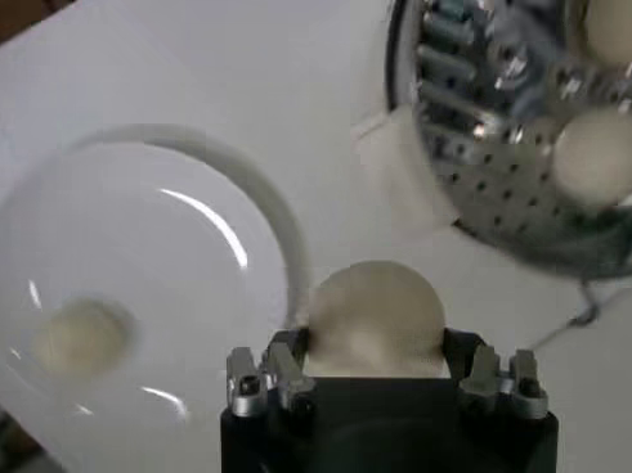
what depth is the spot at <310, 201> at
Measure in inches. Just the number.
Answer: 19.0
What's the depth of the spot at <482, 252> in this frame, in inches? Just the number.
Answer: 20.1
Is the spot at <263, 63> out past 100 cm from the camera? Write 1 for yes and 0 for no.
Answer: 0
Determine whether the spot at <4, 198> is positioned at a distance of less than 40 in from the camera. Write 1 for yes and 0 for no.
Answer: 1
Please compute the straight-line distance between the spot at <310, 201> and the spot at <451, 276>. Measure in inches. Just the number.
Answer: 7.8
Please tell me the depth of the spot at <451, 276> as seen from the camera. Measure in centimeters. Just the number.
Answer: 51.4
